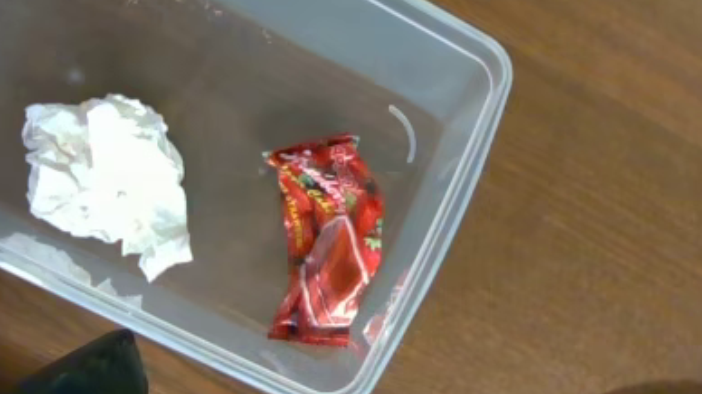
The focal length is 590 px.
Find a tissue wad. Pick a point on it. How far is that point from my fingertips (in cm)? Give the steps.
Where the fingertips would meet: at (429, 359), depth ≈ 9.5 cm
Tissue wad: at (104, 159), depth ≈ 28.3 cm
Forward = object depth - fingertip depth = 28.3 - 9.5 = 18.8 cm
Right of the fingertips ≈ -16.0 cm
Down from the fingertips ≈ -3.0 cm
Distance = sqrt(forward^2 + right^2 + down^2) = sqrt(18.8^2 + (-16.0)^2 + (-3.0)^2) = 24.9 cm
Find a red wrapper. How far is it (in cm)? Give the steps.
Pixel: (333, 201)
Opposite edges: (324, 140), (326, 344)
Apparent size = sqrt((326 - 324)^2 + (344 - 140)^2) = 204 px
True size ≈ 10.9 cm
Depth = focal length * true size / apparent size = 590 * 10.9 / 204 = 31.5 cm
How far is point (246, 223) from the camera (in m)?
0.338
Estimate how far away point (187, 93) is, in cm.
34.9
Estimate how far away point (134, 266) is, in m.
0.313
